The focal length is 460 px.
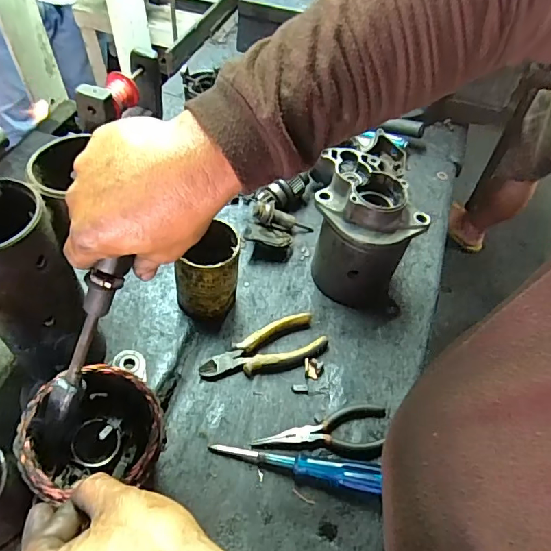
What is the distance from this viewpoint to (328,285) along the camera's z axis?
24.13 inches

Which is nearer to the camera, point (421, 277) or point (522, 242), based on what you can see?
point (421, 277)

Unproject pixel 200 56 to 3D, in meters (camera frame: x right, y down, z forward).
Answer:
(-0.158, -0.462, 0.962)

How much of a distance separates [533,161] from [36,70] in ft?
4.46

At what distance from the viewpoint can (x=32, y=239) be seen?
0.37 meters

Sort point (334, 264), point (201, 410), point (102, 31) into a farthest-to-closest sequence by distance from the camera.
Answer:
point (102, 31) → point (334, 264) → point (201, 410)

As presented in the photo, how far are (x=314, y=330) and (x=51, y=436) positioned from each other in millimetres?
321

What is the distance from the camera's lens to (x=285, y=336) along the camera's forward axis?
58.9cm

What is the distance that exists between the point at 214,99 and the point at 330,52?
0.07 m

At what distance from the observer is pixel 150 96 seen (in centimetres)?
75.5

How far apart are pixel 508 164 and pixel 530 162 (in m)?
0.06

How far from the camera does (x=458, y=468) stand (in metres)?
0.26

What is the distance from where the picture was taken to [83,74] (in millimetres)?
1453

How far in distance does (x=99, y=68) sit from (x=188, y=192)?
4.248 ft

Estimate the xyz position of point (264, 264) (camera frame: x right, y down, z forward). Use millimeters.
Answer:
(-16, -15, 648)

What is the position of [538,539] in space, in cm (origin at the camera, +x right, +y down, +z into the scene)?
(12.6, 12.6, 21.8)

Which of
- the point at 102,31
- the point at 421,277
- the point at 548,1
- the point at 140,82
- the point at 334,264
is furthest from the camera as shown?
the point at 102,31

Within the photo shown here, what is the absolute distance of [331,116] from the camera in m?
0.28

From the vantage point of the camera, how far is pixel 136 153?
276mm

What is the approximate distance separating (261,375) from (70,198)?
33.6cm

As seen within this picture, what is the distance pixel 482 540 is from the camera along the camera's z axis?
23.7 cm
